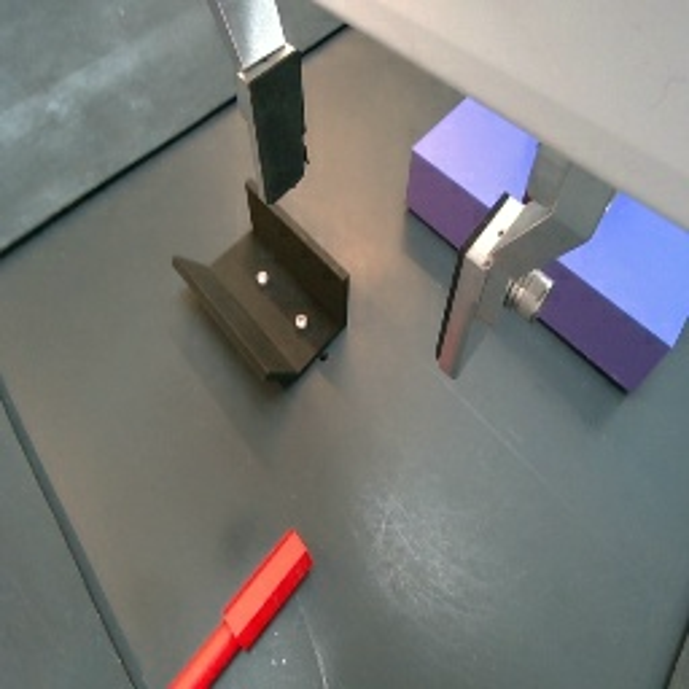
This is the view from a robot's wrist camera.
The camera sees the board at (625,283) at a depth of thirty-one centimetres.
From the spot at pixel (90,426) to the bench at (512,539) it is thirty-one centimetres.
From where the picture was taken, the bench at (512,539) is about twenty-eight centimetres away.
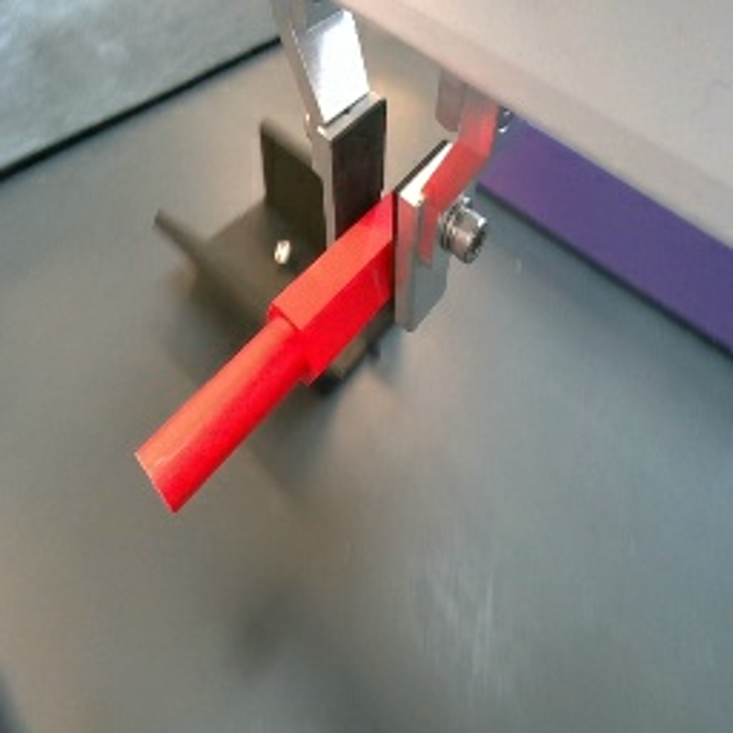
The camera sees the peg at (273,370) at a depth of thirteen centimetres.
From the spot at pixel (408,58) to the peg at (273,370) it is forty centimetres.
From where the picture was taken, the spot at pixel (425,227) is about twelve centimetres away.
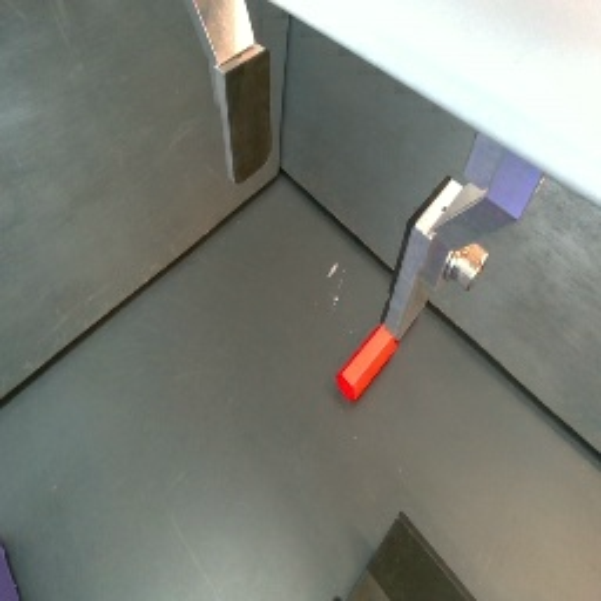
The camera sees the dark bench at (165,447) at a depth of twenty-nine centimetres.
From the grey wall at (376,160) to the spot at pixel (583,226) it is eighteen centimetres.
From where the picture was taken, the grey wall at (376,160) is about thirty-eight centimetres away.
